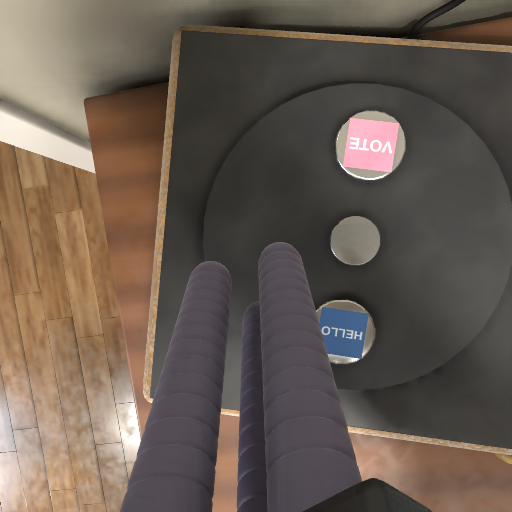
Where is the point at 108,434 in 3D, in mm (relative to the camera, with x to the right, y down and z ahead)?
(-491, 594, 1100)

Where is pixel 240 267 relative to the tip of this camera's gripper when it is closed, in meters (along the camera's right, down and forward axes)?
(-0.008, -0.002, 0.080)

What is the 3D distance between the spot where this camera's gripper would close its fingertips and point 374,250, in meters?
0.105

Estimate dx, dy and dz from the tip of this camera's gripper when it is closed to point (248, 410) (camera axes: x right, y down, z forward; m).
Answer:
(0.000, 0.035, -0.044)

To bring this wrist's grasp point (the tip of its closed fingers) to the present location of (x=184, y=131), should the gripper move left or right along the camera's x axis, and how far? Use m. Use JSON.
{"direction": "left", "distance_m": 0.047}

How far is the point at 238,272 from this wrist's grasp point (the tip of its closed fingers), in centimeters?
8.1

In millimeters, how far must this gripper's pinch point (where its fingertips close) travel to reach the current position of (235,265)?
81

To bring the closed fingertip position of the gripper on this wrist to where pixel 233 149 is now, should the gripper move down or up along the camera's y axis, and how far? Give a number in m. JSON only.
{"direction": "up", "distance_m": 0.079}

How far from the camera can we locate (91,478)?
1.114 metres

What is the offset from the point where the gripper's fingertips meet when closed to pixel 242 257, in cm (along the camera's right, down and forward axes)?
(-0.7, -0.8, 8.0)

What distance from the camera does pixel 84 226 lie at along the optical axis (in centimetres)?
106.4

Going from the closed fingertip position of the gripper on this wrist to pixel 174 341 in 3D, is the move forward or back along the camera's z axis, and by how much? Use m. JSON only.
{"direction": "back", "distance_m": 0.047}

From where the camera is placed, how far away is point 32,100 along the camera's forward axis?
32.8 cm

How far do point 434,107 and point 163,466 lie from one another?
0.769 ft

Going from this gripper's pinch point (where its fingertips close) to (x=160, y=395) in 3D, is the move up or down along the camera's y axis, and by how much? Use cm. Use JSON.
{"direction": "down", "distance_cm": 2.3}

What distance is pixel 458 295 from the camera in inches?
8.35

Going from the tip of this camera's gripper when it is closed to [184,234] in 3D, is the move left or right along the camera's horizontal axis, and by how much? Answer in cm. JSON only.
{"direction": "left", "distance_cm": 4.8}

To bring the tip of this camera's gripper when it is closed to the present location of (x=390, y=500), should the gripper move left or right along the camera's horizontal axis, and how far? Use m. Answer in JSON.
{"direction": "right", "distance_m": 0.020}

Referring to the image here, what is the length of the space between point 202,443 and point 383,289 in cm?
17.5

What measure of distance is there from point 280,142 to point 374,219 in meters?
0.079
